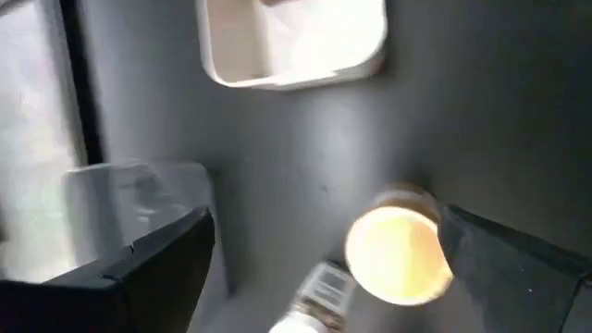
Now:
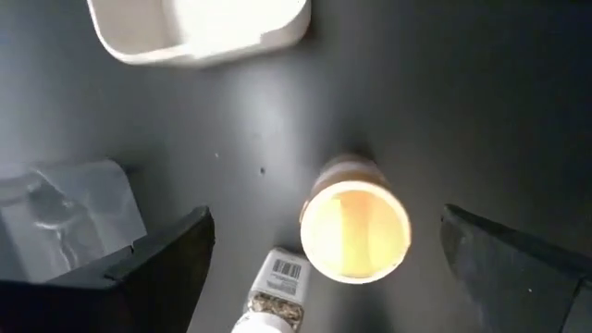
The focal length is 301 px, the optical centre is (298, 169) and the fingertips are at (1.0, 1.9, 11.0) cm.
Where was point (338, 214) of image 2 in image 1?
[384, 237]
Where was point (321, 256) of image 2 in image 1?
[366, 275]
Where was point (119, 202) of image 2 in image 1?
[200, 199]
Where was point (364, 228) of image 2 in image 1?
[408, 253]
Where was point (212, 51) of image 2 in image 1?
[295, 81]
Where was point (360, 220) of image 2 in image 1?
[404, 245]
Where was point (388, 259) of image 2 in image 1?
[429, 285]
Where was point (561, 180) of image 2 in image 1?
out of view
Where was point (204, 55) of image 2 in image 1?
[288, 83]
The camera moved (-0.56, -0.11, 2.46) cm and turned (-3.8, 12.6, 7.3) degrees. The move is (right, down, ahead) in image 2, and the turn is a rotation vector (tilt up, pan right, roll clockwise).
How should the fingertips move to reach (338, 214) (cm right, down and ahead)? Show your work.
Same point in image 1: (384, 237)
Lens distortion: small, but the shift is too small to rely on once the turn is undone
Depth by eye ≈ 16.9 cm
Right of the camera = (x − centre x) × depth ÷ focal length = (338 − 298) × 16.9 ÷ 301 = 2.2 cm
Down from the camera = (y − centre y) × depth ÷ focal length = (214 − 169) × 16.9 ÷ 301 = 2.5 cm
From the fingertips = (right, down, depth) − fingertips = (2.2, 2.5, 16.9) − (1.0, 1.9, 11.0) = (1.2, 0.6, 5.9) cm
Is that point where the fingertips would close? no
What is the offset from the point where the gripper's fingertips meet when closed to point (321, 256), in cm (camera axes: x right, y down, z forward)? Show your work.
Same point in image 1: (366, 275)
Lens distortion: small
Corrected for the turn = (366, 275) rotated by (3.8, -12.6, -7.3) degrees = (309, 245)
Parallax in x = 309 − 321 = -12 px
Pixels from centre = 309 − 298 = 11 px
Depth = (focal length × move right − pixels from centre × move ahead) ÷ parallax = (301 × (-0.56) − 11 × 2.46) ÷ (-12) = (-168.56 − 27.06) ÷ (-12) = -195.62 ÷ (-12) = 16.3 cm
Right of the camera = (x − centre x) × depth ÷ focal length = (321 − 298) × 16.3 ÷ 301 = 1.2 cm
Down from the camera = (y − centre y) × depth ÷ focal length = (256 − 169) × 16.3 ÷ 301 = 4.7 cm
From the fingertips = (right, down, depth) − fingertips = (1.2, 4.7, 16.3) − (1.0, 1.9, 11.0) = (0.2, 2.8, 5.3) cm
Is that point where the fingertips would close? no
